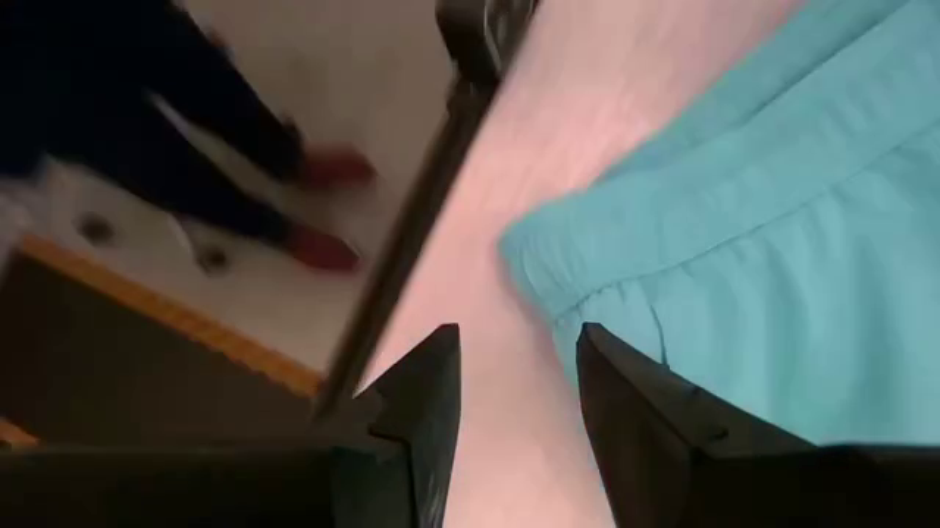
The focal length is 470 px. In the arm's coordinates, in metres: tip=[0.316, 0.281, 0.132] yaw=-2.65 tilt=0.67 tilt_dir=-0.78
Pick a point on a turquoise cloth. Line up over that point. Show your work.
Turquoise cloth: at (742, 250)
Where the gripper would land: (553, 372)
Offset right in the picture ≈ 0.087 m
Offset up in the picture ≈ 0.054 m
Picture right, in the arm's axes = (cos(yaw), sin(yaw)) = (cos(-2.65), sin(-2.65)) = (-0.882, -0.472)
Picture up, in the arm's axes = (-sin(yaw), cos(yaw)) = (0.472, -0.882)
Move = offset right * picture right + offset up * picture up = 0.087 * (-0.882, -0.472) + 0.054 * (0.472, -0.882) = (-0.051, -0.089) m
Goal = tip + move = (0.316, 0.281) + (-0.051, -0.089) = (0.265, 0.192) m
Length of the move = sqrt((-0.051)^2 + (-0.089)^2) = 0.103 m
Lined up before the move (within 0.02 m)? 0.103 >= 0.02, so no
